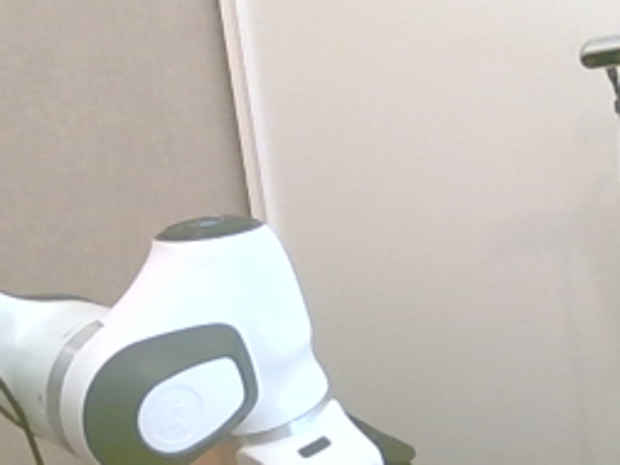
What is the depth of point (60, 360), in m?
0.566
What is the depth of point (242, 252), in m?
0.583
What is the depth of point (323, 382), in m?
0.642
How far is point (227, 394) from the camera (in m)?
0.568
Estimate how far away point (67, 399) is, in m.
0.549
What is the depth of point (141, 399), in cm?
53.5
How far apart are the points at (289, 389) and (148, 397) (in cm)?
10.7
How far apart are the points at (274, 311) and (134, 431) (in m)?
0.116
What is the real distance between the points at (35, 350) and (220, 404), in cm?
12.4
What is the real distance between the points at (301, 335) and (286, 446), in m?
0.071
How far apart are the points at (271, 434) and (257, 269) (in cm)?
10.7
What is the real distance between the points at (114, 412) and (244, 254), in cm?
12.2
